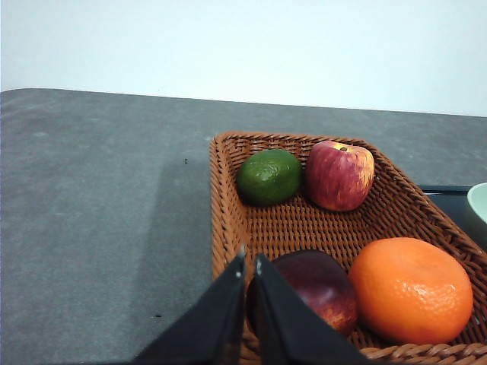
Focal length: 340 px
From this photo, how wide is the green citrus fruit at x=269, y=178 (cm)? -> 7.0
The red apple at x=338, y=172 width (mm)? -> 68
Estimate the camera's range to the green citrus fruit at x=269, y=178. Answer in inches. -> 13.5
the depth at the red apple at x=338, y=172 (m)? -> 0.340
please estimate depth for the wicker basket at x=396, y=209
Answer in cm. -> 33.7
